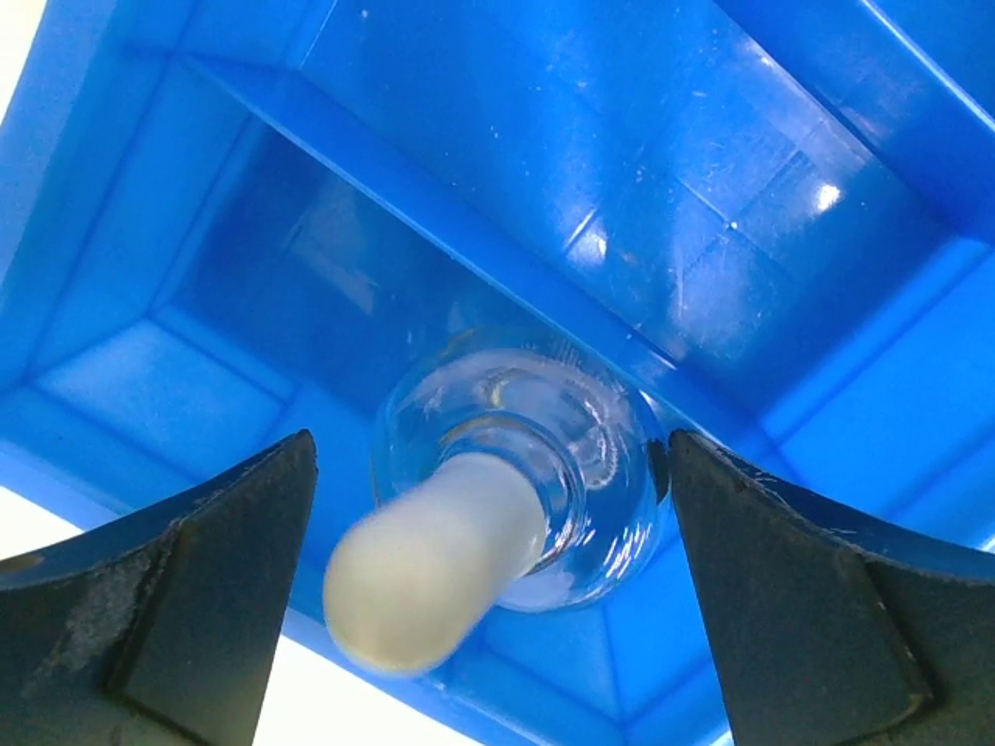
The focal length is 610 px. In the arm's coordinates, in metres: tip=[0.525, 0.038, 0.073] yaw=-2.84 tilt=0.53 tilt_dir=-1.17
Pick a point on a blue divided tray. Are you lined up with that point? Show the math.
Blue divided tray: at (265, 198)
Where the gripper would land: (495, 450)
Gap right in the image ≈ -0.068 m
Gap up in the image ≈ 0.057 m
Image right, in the arm's axes = (cos(yaw), sin(yaw)) = (cos(-2.84), sin(-2.84)) = (-0.955, -0.297)
Image up, in the arm's axes = (-sin(yaw), cos(yaw)) = (0.297, -0.955)
Move = gap right × image right + gap up × image up = -0.068 × (-0.955, -0.297) + 0.057 × (0.297, -0.955) = (0.082, -0.034) m
New position = tip + move = (0.525, 0.038) + (0.082, -0.034) = (0.607, 0.004) m
Length of the move = √(0.082² + (-0.034)²) = 0.089 m
Lined up (within 0.02 m)? 0.089 ≥ 0.02, so no
